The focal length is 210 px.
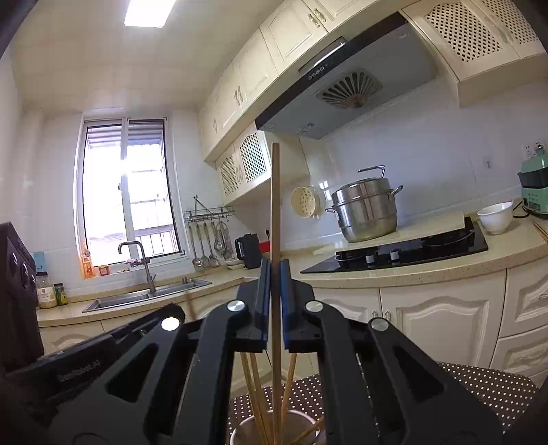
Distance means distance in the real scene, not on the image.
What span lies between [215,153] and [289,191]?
0.753 m

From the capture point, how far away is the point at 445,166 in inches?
31.93

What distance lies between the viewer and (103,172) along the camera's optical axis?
1357mm

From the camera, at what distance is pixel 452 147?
75.7 cm

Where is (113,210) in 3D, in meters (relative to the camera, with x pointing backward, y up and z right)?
(-1.366, 0.023, -1.324)

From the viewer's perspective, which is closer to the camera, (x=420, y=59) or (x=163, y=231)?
(x=420, y=59)

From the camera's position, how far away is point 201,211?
1797 mm

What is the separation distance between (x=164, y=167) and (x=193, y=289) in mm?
1216

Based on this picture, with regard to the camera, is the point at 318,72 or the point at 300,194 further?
the point at 300,194

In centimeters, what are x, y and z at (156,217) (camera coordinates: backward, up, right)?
(-161.9, -4.0, -102.6)

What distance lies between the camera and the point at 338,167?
4.317 feet

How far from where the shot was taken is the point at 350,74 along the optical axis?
0.695 m

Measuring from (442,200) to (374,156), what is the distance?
47.5 centimetres

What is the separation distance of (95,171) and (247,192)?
1.381 metres

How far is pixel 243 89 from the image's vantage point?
1.286 m

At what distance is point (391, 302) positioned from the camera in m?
0.529

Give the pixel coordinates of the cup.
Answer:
(301,424)

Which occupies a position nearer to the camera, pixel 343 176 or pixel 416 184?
pixel 416 184
